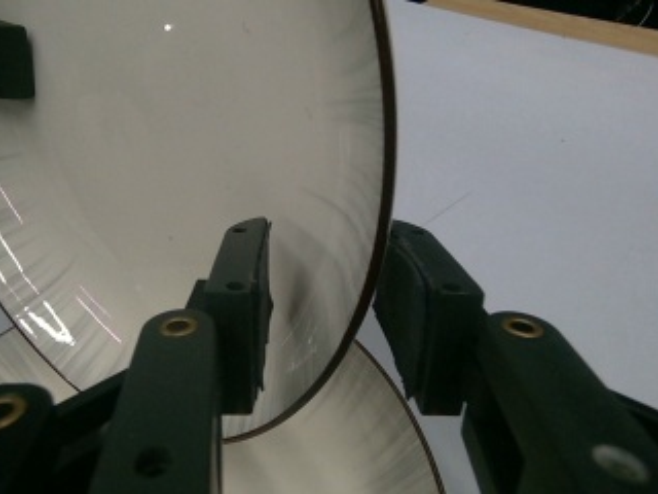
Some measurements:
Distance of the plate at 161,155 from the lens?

About 6.0 inches.

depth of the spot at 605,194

About 9.7 inches.

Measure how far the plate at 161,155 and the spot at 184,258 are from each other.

About 1.5 inches.

